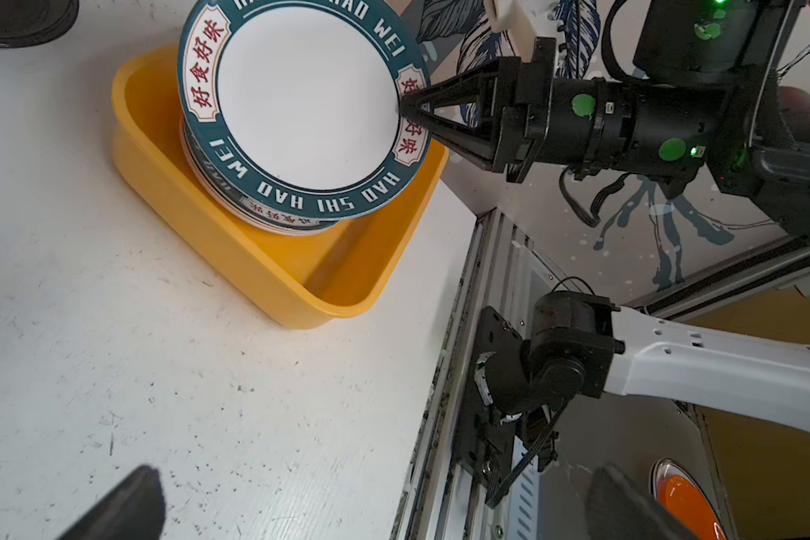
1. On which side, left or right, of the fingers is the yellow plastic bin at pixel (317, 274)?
left
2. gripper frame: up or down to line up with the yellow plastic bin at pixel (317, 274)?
down
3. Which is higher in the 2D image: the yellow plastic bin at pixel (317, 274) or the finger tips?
the yellow plastic bin at pixel (317, 274)
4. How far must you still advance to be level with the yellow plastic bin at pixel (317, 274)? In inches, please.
12.0
